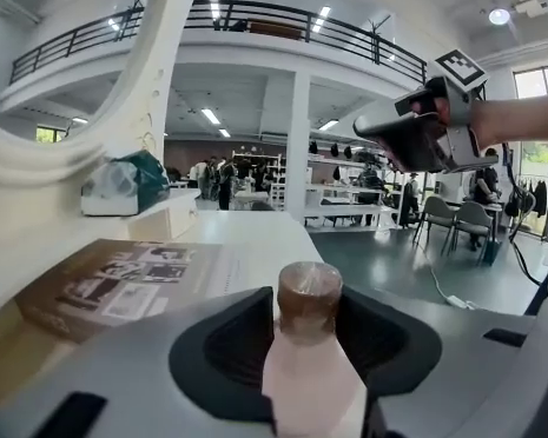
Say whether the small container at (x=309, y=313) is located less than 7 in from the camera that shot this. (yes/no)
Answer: Yes
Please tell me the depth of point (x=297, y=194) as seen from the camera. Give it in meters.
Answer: 2.397 m.
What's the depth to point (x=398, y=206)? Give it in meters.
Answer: The camera is 2.788 m from point (x=398, y=206).
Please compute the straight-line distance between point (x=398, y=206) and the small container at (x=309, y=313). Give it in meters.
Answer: The distance is about 3.526 m.
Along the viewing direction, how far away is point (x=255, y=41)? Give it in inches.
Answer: About 65.8 in.
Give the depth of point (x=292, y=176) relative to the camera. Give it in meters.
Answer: Looks like 2.314 m.
